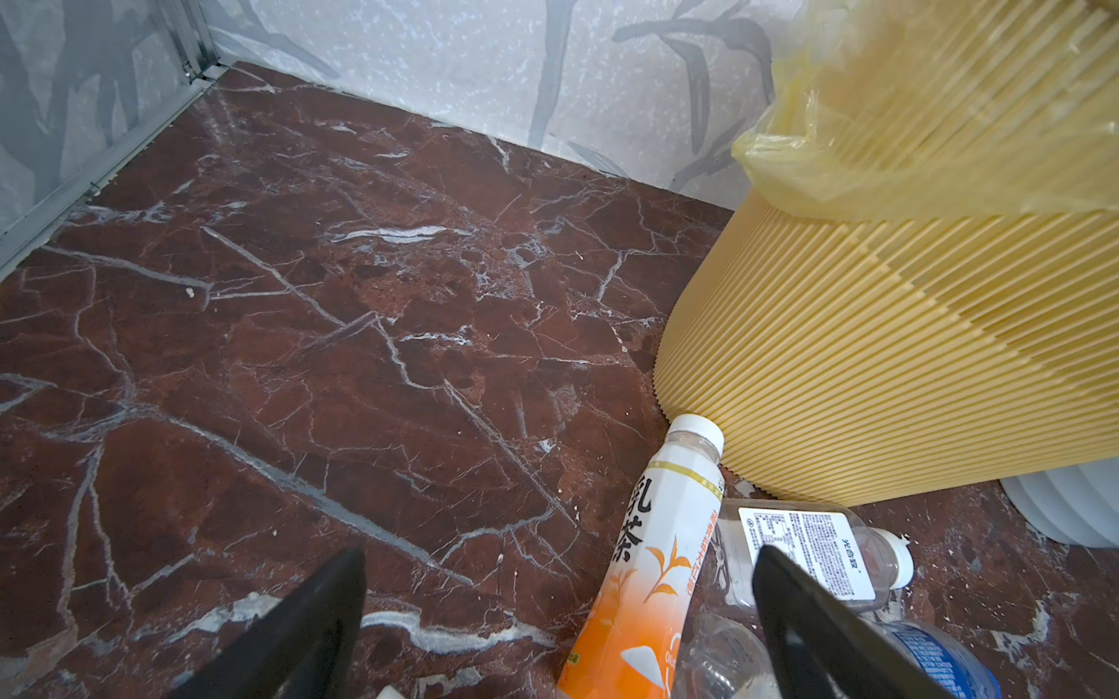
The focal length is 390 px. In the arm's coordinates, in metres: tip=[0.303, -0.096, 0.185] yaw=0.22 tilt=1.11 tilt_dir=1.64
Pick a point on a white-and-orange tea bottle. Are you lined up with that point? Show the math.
White-and-orange tea bottle: at (627, 646)
Where the gripper would land, going straight down: (469, 619)
Gap right in the image ≈ 0.075 m
Gap up in the image ≈ -0.014 m
Image right, in the arm's axes = (cos(yaw), sin(yaw)) = (cos(0.22), sin(0.22)) = (0.976, 0.218)
Image up, in the arm's axes = (-sin(yaw), cos(yaw)) = (-0.218, 0.976)
Move = gap right · image right + gap up · image up = 0.075 · (0.976, 0.218) + (-0.014) · (-0.218, 0.976) = (0.076, 0.003) m
Goal = tip + move = (0.303, -0.096) + (0.076, 0.003) = (0.379, -0.093) m
Distance to move = √(0.076² + 0.003²) = 0.076 m
Lined up (within 0.02 m)? 0.076 ≥ 0.02, so no
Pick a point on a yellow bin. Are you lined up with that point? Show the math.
Yellow bin: at (891, 341)
Where the gripper would land, going straight down: (469, 619)
Gap right in the image ≈ 0.168 m
Gap up in the image ≈ 0.097 m
Image right, in the arm's axes = (cos(yaw), sin(yaw)) = (cos(0.22), sin(0.22)) = (0.976, 0.218)
Image up, in the arm's axes = (-sin(yaw), cos(yaw)) = (-0.218, 0.976)
Move = gap right · image right + gap up · image up = 0.168 · (0.976, 0.218) + 0.097 · (-0.218, 0.976) = (0.143, 0.131) m
Goal = tip + move = (0.303, -0.096) + (0.143, 0.131) = (0.446, 0.035) m
Distance to move = √(0.143² + 0.131²) = 0.194 m
Lined up (within 0.02 m)? 0.194 ≥ 0.02, so no
